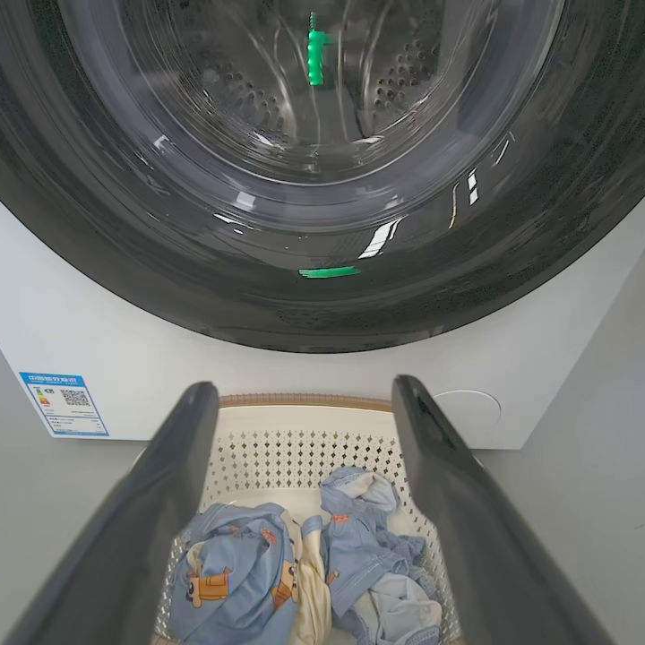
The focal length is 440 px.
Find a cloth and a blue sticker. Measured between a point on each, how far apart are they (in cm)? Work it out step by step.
Cloth: at (392, 616), depth ≈ 35.6 cm
Blue sticker: at (57, 391), depth ≈ 45.7 cm
Offset across the image ≈ 37.1 cm
Depth offset = 45.7 - 35.6 = 10.1 cm
Straight-line distance = √(offset across the image² + depth offset²) = √(37.1² + 10.1²) = 38.5 cm
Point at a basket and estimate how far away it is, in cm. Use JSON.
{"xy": [288, 435], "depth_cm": 46.4}
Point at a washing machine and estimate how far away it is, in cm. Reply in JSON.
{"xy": [272, 195], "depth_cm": 34.9}
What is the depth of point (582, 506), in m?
0.504
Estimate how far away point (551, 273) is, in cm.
31.7
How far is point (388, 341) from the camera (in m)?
0.367
